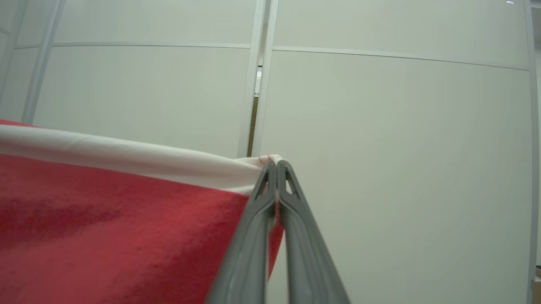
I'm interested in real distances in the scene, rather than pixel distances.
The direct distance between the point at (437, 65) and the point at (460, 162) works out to 357 mm.
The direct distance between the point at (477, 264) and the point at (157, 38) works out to 1418 mm.
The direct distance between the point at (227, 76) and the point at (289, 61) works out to 241 mm.
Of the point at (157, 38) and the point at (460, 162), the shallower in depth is the point at (460, 162).
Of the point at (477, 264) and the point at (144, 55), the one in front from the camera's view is the point at (477, 264).
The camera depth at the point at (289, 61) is 787 mm.
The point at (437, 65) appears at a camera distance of 741 mm.
